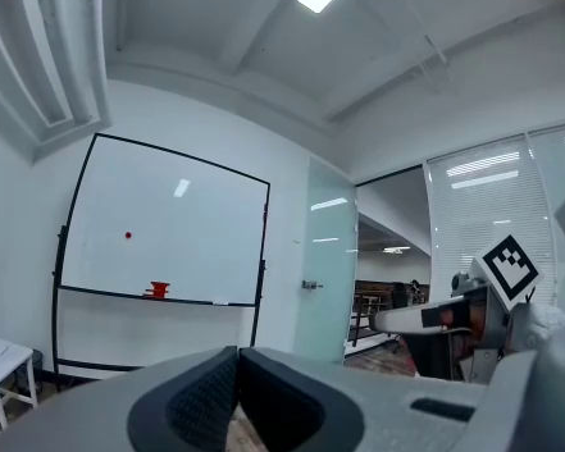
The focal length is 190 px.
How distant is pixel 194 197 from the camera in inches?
43.44

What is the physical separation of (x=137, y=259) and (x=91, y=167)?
0.606 meters

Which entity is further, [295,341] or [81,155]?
[295,341]

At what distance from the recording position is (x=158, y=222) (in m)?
0.948

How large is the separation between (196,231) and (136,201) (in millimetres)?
393

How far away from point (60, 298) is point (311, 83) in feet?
11.463

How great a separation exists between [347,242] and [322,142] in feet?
4.946

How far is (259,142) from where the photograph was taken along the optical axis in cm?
191.8

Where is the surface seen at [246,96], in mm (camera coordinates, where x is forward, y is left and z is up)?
(2163, 370, 1593)

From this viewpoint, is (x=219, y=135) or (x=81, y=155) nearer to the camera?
(x=81, y=155)

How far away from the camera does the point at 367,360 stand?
2404 millimetres

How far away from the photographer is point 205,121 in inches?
63.13

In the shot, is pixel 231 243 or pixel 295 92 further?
pixel 295 92

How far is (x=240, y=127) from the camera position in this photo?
1.823 meters

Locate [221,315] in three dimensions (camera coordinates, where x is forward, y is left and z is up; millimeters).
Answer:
(1373, 474, -715)

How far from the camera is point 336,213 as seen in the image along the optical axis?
236.7cm

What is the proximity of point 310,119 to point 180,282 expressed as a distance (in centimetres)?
276.2

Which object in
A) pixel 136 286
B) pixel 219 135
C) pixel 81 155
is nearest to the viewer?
pixel 136 286

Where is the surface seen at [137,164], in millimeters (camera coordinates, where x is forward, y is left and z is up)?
(917, 815, 391)

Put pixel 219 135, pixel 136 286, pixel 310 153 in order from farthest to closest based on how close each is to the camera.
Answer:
pixel 310 153 > pixel 219 135 > pixel 136 286

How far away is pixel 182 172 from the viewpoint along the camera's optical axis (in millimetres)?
1084

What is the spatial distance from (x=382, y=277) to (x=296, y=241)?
3.336 m

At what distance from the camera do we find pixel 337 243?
2289 mm
